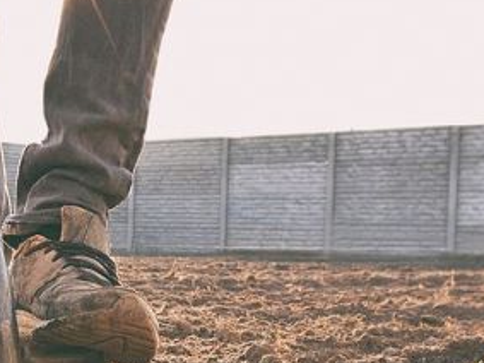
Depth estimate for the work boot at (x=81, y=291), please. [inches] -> 50.5 inches
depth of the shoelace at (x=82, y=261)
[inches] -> 53.9 inches
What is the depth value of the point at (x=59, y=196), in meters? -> 1.431 meters
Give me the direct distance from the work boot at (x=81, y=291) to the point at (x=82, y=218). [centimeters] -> 14.1 centimeters
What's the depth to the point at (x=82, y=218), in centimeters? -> 141.1 centimeters
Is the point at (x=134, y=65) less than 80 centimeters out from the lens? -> no
